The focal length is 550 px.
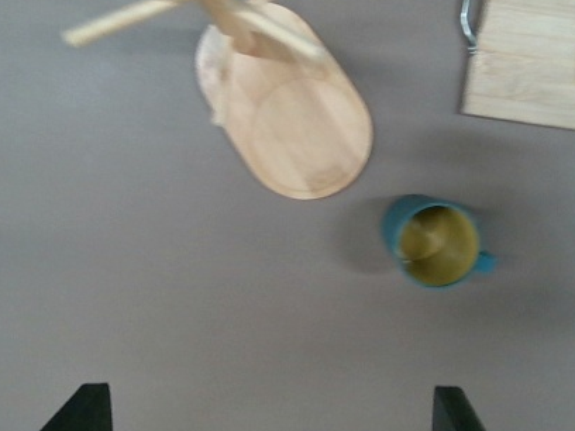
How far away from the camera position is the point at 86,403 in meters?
0.138

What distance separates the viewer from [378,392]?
24.87 inches

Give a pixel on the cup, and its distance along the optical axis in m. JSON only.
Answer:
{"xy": [436, 244], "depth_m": 0.593}

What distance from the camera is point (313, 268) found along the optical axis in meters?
0.611

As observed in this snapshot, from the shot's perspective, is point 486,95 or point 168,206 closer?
point 486,95

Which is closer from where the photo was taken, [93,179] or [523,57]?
[523,57]

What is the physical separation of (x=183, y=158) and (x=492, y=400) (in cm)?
45.0

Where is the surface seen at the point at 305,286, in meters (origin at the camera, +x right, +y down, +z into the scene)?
(0.020, 0.080, 0.614)

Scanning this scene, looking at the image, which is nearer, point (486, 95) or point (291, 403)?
point (486, 95)

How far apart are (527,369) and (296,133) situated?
0.381 meters

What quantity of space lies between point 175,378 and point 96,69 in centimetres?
35.4

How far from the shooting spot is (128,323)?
0.625 meters

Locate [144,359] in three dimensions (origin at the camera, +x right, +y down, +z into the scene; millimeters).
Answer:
(-163, 165, 631)

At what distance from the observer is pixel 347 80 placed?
56.8 cm

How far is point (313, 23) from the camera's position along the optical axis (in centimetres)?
57.0

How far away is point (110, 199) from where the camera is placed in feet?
1.980

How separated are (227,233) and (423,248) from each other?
8.53 inches

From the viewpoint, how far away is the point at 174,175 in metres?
0.598
